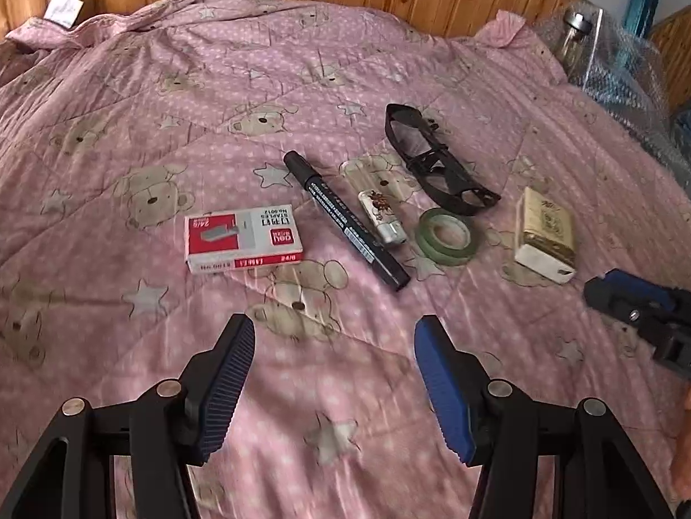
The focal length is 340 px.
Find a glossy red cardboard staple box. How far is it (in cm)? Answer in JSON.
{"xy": [245, 239], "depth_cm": 20.1}
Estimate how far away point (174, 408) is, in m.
0.067
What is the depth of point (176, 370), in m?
0.155
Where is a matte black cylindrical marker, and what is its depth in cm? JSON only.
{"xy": [346, 220], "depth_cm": 23.1}
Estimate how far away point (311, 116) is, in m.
0.318
